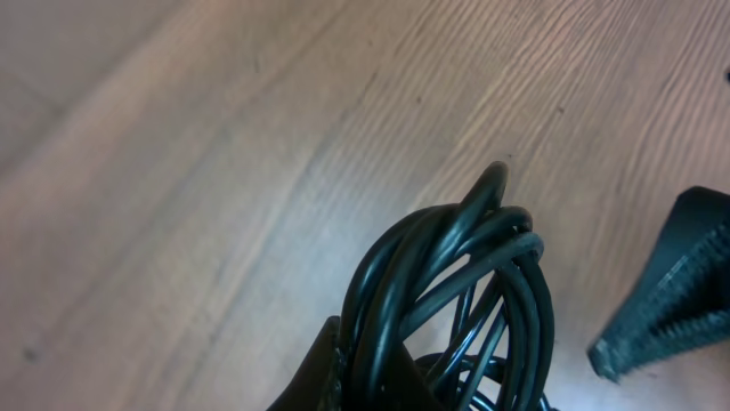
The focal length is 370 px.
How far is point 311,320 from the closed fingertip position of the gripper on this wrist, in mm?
260

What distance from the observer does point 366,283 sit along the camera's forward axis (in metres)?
0.082

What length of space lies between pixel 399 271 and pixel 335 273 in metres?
0.284

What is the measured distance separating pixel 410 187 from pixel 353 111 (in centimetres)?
10.8

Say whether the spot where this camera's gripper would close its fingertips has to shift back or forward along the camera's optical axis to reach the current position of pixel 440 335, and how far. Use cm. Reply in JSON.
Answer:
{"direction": "forward", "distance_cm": 24.2}

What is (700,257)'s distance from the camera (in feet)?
0.434

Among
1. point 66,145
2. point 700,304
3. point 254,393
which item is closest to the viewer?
point 700,304

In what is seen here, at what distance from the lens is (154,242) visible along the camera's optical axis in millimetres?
362

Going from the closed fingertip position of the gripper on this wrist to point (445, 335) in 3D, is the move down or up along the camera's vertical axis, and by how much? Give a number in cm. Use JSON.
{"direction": "down", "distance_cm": 8.4}

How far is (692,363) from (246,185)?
451 mm

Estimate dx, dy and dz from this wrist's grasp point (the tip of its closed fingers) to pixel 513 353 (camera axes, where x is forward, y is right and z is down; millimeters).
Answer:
(17, 46, 11)

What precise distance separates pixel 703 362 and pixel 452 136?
1.017 feet

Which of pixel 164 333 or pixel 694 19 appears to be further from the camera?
pixel 694 19

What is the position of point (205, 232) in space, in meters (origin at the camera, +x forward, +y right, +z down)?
(0.366, -0.159, 0.026)

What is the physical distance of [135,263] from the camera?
35.6 cm

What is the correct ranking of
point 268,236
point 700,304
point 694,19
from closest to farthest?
point 700,304 → point 268,236 → point 694,19

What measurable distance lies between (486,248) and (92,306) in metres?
0.392

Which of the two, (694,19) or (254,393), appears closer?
(254,393)

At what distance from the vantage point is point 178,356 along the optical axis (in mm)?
330

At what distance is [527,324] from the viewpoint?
10.9 centimetres

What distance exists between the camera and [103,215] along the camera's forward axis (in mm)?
370

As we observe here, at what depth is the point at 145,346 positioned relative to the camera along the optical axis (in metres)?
0.332

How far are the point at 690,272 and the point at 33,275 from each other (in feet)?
1.607

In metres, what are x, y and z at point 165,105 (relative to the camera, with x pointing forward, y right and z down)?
(0.411, -0.224, -0.112)

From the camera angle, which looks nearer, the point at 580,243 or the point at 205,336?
the point at 205,336

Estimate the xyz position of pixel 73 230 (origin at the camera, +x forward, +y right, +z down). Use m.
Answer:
(0.366, -0.292, 0.024)

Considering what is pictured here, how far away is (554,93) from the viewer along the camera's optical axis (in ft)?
1.372
